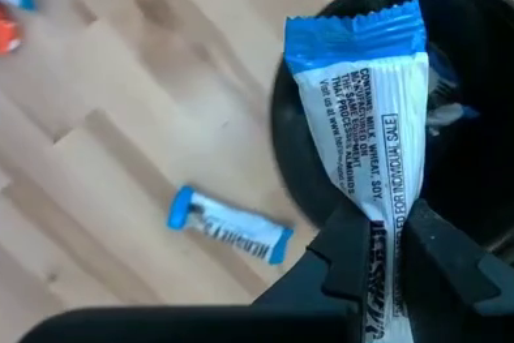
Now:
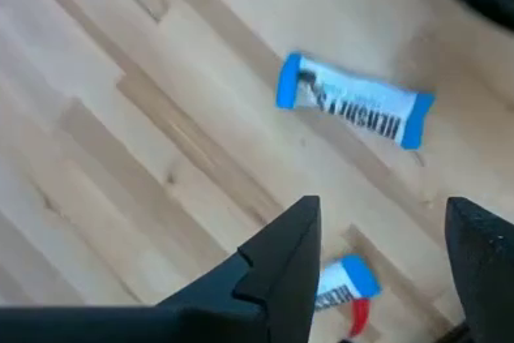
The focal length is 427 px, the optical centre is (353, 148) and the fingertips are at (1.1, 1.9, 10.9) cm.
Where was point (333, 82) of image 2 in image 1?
[218, 215]
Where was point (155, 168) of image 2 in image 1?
[36, 267]
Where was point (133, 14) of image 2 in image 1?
[28, 132]
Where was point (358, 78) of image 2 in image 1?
[238, 211]
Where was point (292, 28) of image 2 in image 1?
[186, 162]
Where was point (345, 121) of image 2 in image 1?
[225, 243]
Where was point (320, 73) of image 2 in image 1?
[208, 207]
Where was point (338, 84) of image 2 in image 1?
[222, 216]
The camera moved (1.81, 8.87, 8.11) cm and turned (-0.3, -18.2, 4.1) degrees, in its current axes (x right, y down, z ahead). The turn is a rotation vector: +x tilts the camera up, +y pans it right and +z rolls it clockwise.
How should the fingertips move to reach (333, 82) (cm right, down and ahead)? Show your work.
In image 1: (218, 215)
Lens distortion: small
Corrected for the turn = (218, 215) rotated by (0.3, 18.2, -4.1) degrees = (363, 214)
Disparity in y = 214 - 82 = 132 px
Pixels from centre = 214 - 148 = 66 px
Depth = (focal length * move down - pixels from centre * move ahead) / disparity = (427 * 8.87 - 66 * 8.11) / 132 = (3787.49 - 535.26) / 132 = 3252.23 / 132 = 24.6 cm
Right of the camera = (x - centre x) * depth / focal length = (333 - 353) * 24.6 / 427 = -1.2 cm
Down from the camera = (y - centre y) * depth / focal length = (82 - 148) * 24.6 / 427 = -3.8 cm
Offset = (right, down, depth) - fingertips = (-1.2, -3.8, 24.6) - (1.1, 1.9, 10.9) = (-2.3, -5.7, 13.7) cm
Would closing now pinch that exact spot? no
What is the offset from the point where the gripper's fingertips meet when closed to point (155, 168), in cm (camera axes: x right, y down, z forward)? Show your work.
In image 1: (36, 267)
Lens distortion: small
Corrected for the turn = (36, 267) rotated by (0.3, 18.2, -4.1) degrees = (219, 261)
Disparity in y = 261 - 168 = 93 px
Pixels from centre = 261 - 148 = 113 px
Depth = (focal length * move down - pixels from centre * move ahead) / disparity = (427 * 8.87 - 113 * 8.11) / 93 = (3787.49 - 916.43) / 93 = 2871.06 / 93 = 30.9 cm
Right of the camera = (x - centre x) * depth / focal length = (155 - 353) * 30.9 / 427 = -14.3 cm
Down from the camera = (y - centre y) * depth / focal length = (168 - 148) * 30.9 / 427 = 1.4 cm
Offset = (right, down, depth) - fingertips = (-14.3, 1.4, 30.9) - (1.1, 1.9, 10.9) = (-15.4, -0.5, 20.0) cm
Would closing now pinch that exact spot? no
